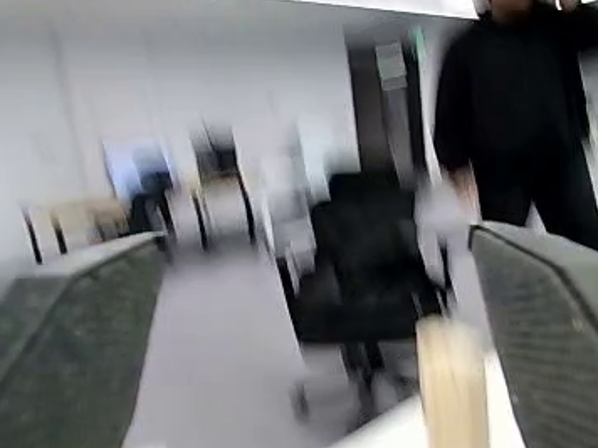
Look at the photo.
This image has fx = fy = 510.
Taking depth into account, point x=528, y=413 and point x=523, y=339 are 0.011 m apart.
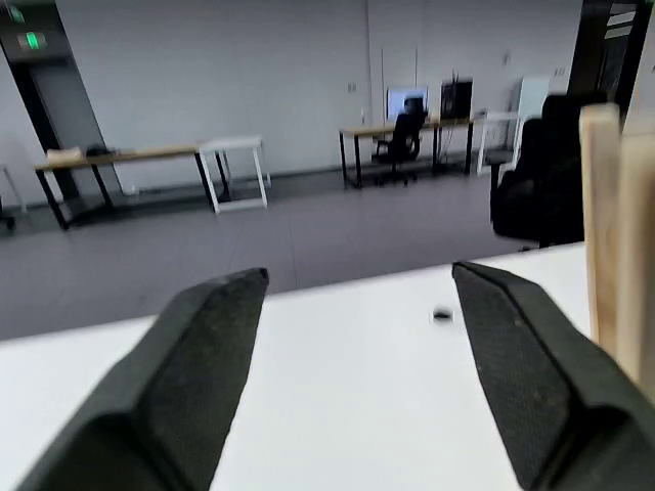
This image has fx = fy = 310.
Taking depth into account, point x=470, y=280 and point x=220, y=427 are 0.072 m apart.
